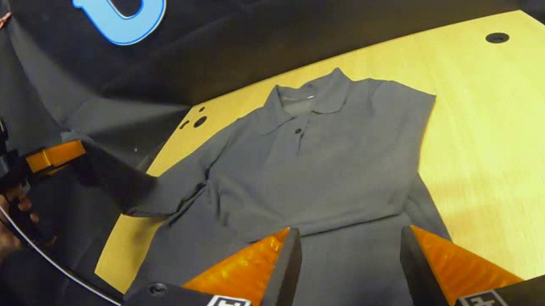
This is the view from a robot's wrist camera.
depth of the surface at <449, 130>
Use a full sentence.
Judging by eye, the surface at <449, 130> is 31.6cm from the camera.
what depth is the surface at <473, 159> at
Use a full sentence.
From the viewpoint of this photo, the surface at <473, 159> is 26.4cm away.
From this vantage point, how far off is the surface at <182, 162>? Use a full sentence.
The surface at <182, 162> is at a depth of 64.1cm.
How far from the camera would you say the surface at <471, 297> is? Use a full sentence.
The surface at <471, 297> is at a depth of 6.2cm.
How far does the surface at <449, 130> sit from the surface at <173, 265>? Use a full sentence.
The actual distance between the surface at <173, 265> and the surface at <449, 130> is close to 50.5cm.
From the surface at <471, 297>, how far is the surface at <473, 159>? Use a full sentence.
The surface at <471, 297> and the surface at <473, 159> are 27.2cm apart.
